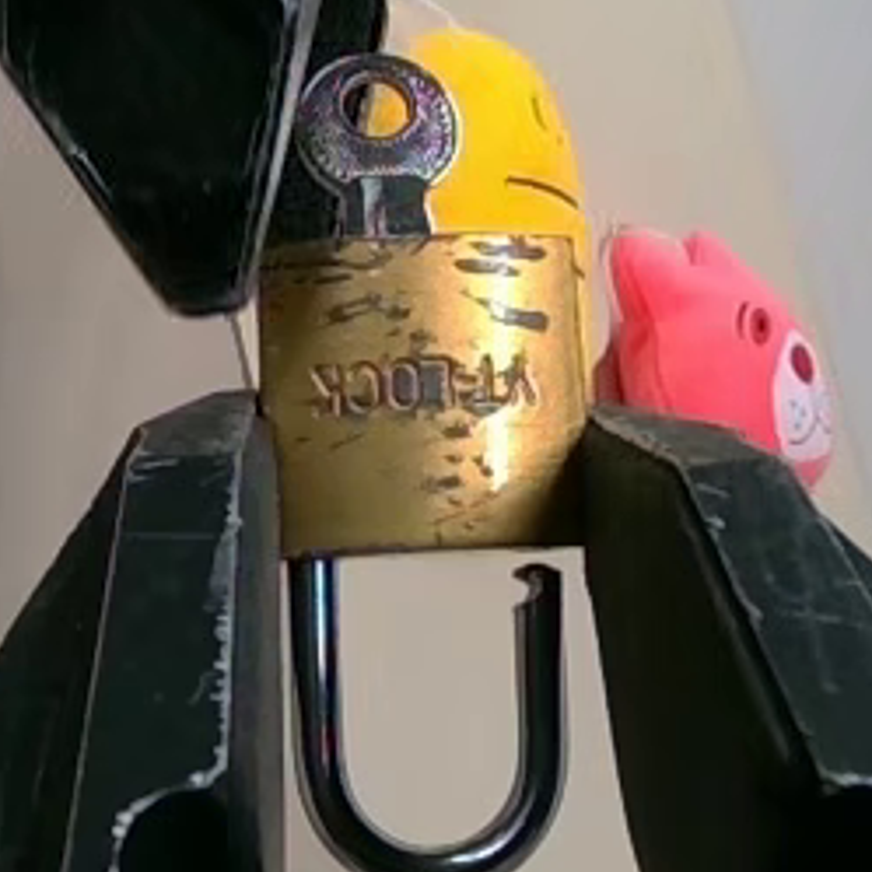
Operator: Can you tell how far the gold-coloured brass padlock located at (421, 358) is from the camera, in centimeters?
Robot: approx. 10.2 centimeters
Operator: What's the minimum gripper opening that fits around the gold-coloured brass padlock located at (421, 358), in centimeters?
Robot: approx. 2.5 centimeters
